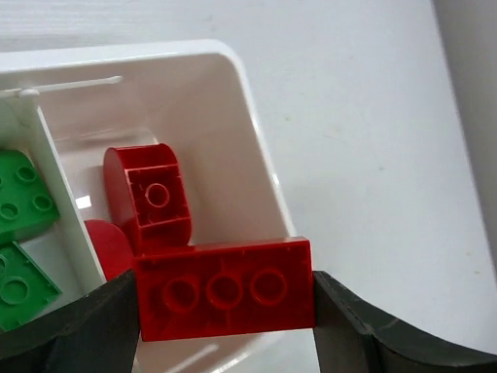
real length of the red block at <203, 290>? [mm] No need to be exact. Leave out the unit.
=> 60
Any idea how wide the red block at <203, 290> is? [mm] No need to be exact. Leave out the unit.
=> 31
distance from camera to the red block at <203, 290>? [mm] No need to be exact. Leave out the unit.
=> 131
